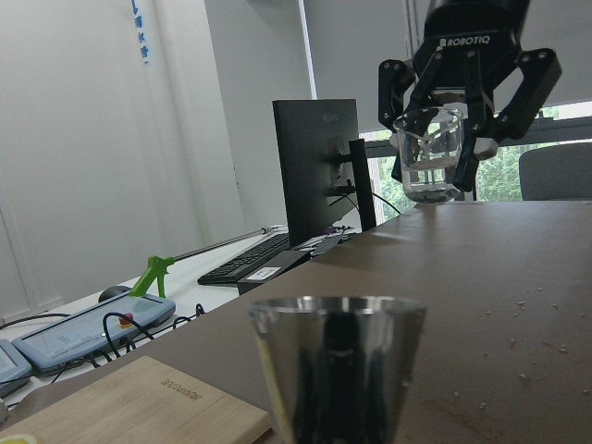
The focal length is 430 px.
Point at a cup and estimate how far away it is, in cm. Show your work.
Position in the image: (338, 353)
Opposite edges: (264, 370), (411, 370)
Span in pixels = 411 − 264 = 147 px
True span ≈ 5.3 cm
Distance = focal length × true span / span in pixels = 430 × 5.3 / 147 = 15.5 cm
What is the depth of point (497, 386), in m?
0.434
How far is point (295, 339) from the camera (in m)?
0.146
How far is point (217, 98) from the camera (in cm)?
232.1
